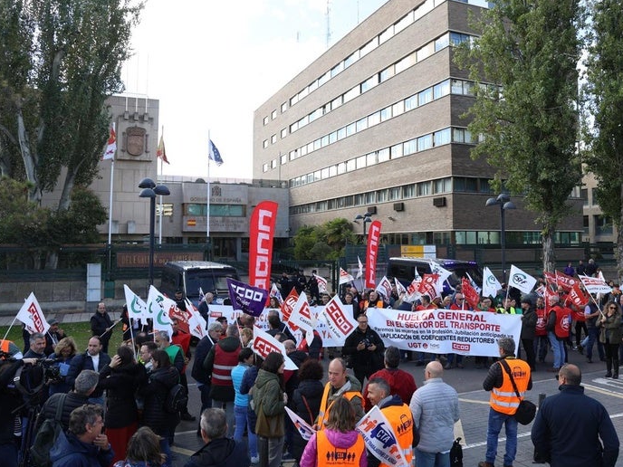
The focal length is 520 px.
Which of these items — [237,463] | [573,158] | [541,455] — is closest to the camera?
[237,463]

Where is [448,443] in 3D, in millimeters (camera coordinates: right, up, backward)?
(1424, -2174, -5397)

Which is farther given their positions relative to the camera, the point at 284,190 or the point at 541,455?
the point at 284,190

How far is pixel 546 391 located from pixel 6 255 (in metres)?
21.3

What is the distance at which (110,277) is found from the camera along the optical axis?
23.6 meters

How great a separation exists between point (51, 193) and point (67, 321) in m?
24.5

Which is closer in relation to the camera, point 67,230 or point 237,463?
point 237,463

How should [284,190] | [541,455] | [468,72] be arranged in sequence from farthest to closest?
[284,190] > [468,72] > [541,455]

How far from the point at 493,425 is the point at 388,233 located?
35423 millimetres

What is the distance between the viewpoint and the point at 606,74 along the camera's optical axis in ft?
76.3

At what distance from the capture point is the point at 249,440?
6.93m

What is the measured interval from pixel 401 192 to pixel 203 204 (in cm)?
2167

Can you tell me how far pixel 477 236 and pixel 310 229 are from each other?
17.8 m

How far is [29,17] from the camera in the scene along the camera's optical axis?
2921cm

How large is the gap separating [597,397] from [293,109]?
179ft

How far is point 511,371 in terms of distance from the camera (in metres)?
6.38

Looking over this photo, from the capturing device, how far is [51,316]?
2115 cm

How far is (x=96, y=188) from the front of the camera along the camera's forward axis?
4253 cm

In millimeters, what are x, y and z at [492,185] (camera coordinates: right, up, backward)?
(9564, 2518, -27459)

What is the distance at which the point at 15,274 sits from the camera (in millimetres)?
21848

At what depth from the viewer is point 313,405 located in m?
5.67

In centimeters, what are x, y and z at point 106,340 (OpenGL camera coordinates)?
(-451, -236, -1162)
